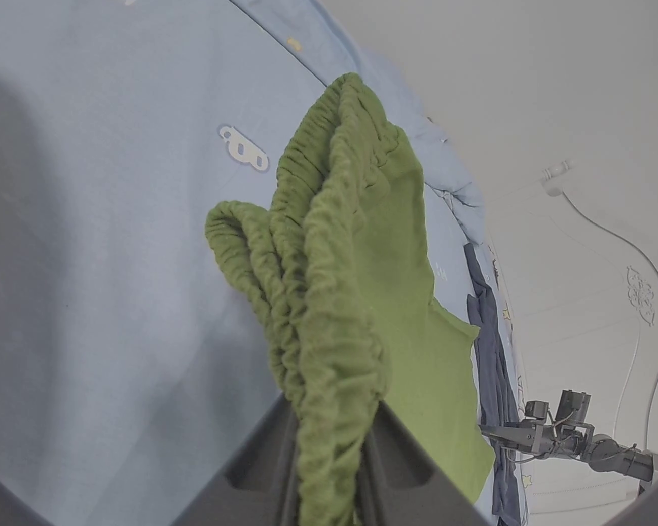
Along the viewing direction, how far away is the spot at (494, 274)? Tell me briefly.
1012 mm from the camera.
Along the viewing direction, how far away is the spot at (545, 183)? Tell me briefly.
1001 mm from the camera.
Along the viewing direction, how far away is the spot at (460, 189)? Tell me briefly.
740 mm from the camera.
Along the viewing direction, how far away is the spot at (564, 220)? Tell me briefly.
879 mm from the camera.
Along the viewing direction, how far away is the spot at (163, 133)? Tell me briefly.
148 mm from the camera.
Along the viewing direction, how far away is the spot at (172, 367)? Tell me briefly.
115 mm from the camera.
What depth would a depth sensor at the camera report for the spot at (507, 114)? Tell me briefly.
1253 mm from the camera.
